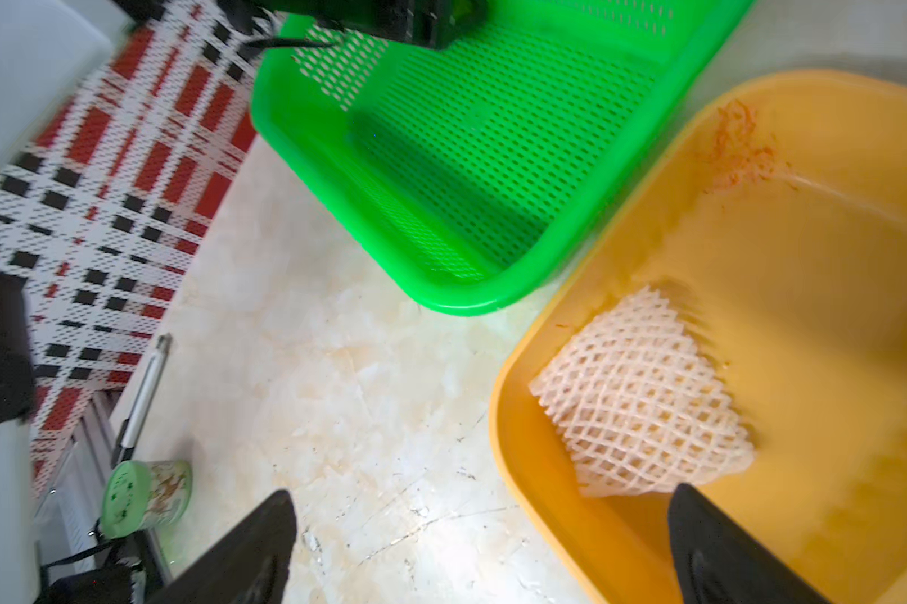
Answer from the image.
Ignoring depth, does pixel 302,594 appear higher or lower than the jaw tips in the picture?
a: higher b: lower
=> b
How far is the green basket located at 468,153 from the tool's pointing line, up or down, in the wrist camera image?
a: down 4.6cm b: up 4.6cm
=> b
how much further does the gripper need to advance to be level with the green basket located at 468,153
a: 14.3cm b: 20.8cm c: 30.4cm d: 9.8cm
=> c
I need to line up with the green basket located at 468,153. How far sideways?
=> left 0.8cm
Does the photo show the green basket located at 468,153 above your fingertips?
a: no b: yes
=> b
